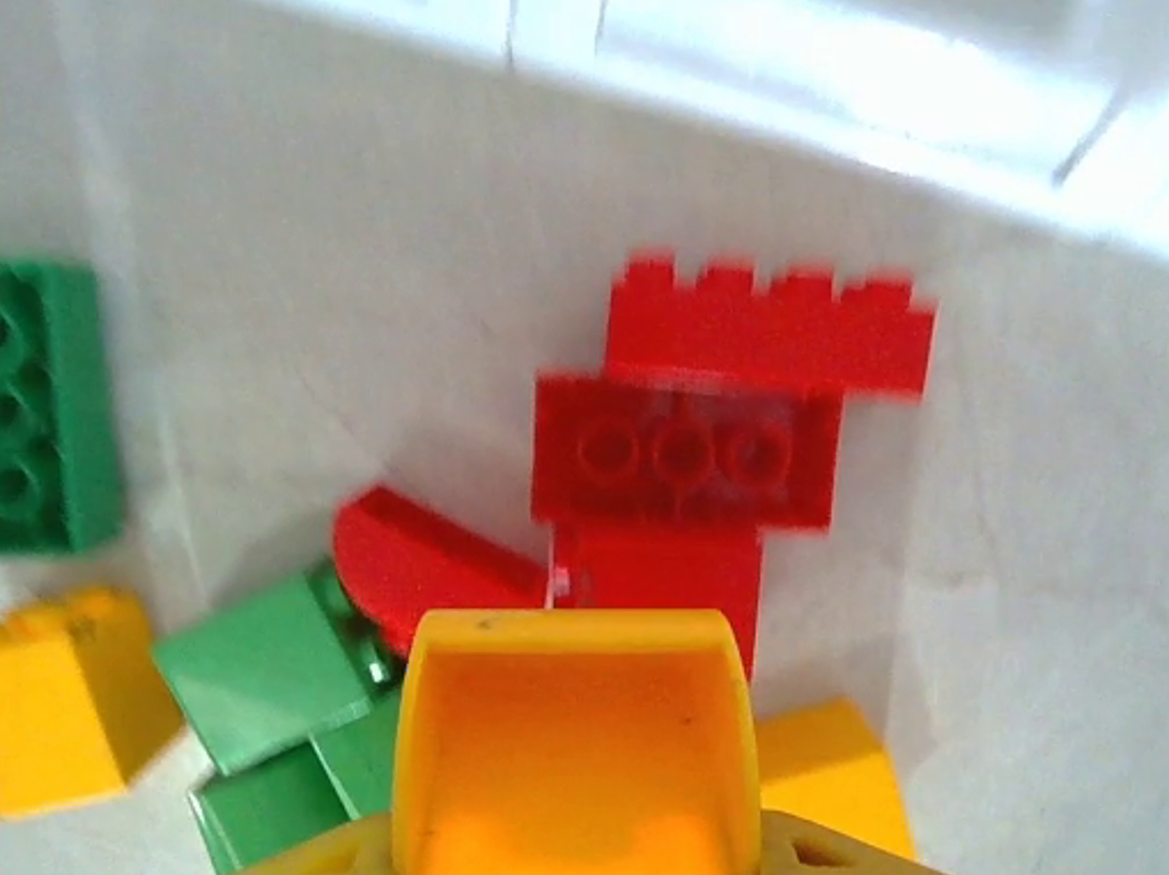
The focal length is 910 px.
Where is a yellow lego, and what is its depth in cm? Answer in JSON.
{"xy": [56, 692], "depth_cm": 19.2}
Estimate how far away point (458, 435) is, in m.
0.212
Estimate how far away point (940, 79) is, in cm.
15.6
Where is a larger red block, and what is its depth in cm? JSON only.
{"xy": [628, 455], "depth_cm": 19.1}
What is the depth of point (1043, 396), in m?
0.208
